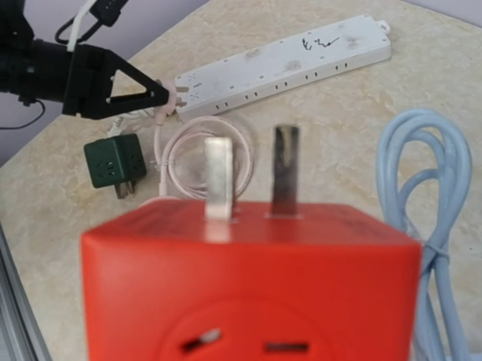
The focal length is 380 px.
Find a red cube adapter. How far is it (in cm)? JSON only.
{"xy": [280, 280], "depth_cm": 5.9}
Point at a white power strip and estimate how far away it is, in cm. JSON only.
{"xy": [342, 47], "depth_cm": 48.5}
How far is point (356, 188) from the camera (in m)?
0.398
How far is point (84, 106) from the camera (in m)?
0.335
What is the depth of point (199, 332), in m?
0.060
